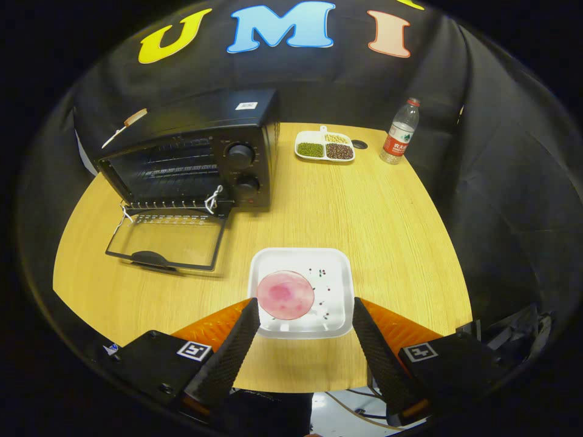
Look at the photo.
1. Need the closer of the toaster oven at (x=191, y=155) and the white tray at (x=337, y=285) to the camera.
white tray
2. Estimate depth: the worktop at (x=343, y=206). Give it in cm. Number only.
38.7
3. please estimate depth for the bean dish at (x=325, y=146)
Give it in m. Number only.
0.507
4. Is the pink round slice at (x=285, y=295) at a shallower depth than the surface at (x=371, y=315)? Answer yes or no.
No.
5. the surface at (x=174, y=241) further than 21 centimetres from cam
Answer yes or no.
Yes.
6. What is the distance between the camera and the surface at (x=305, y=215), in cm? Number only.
36.8
